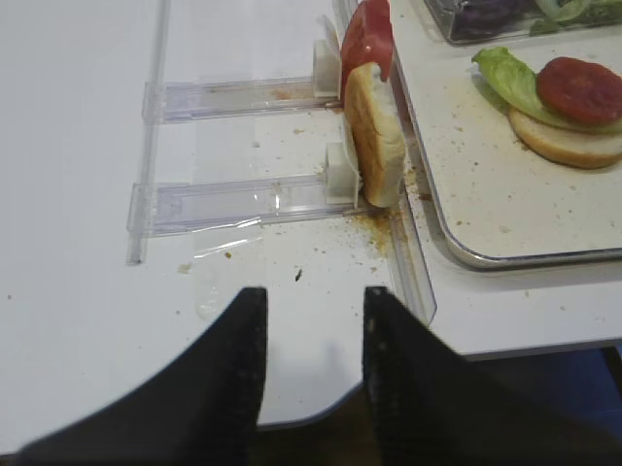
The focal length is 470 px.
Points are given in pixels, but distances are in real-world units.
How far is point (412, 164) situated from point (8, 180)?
1.086ft

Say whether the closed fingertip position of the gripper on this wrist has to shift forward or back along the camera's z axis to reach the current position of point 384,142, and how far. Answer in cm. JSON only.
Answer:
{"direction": "forward", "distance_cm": 18.5}

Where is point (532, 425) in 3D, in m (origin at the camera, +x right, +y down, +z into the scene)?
(0.028, 0.027, 0.060)

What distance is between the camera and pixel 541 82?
0.387 meters

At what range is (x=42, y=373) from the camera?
0.307m

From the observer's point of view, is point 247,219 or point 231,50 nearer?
point 247,219

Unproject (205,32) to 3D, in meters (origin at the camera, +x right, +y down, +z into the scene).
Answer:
(-0.109, -0.184, 0.492)

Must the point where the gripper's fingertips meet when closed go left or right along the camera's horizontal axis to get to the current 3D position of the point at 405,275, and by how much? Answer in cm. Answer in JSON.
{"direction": "right", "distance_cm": 6.6}

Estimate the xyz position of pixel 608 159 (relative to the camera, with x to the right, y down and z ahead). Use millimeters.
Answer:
(231, -40, 373)

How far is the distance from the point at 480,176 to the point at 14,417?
0.362 m

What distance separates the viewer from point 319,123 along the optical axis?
424 millimetres

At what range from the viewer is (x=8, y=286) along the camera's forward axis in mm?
342

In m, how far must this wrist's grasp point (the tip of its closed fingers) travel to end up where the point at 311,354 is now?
0.199

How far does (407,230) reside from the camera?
0.358m

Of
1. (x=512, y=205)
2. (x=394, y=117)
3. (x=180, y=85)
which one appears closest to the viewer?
(x=394, y=117)

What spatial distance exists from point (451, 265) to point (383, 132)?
111 mm

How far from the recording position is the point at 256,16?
0.512 metres

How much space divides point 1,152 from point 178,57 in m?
0.178

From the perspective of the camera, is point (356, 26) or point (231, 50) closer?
point (356, 26)

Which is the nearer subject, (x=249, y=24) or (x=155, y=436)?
(x=155, y=436)

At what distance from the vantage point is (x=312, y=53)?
48.1 centimetres

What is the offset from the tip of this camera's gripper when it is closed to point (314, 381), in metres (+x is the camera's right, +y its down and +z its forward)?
(0.000, 0.079, 0.180)

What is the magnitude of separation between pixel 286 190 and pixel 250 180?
0.032 m

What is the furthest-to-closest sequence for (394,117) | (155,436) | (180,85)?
(180,85) → (394,117) → (155,436)

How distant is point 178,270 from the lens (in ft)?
1.130

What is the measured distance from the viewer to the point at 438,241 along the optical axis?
354 mm

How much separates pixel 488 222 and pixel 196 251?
21.7cm
